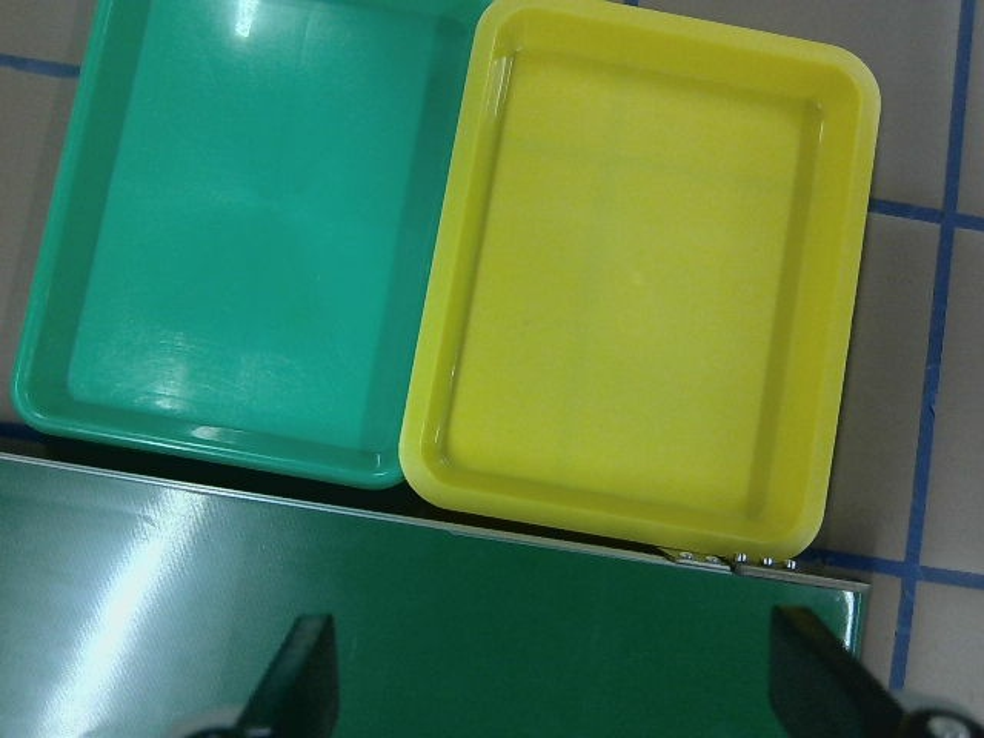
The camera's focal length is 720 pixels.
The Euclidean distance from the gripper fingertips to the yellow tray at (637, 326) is 32.7 cm.
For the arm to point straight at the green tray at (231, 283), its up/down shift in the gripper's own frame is 7.9 cm up.
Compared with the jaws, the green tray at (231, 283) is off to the left.
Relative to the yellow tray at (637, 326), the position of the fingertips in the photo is lower.
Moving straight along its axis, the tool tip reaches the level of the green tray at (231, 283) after 31.0 cm.
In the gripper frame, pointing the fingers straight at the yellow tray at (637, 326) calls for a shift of 8.0 cm right and 5.1 cm up.
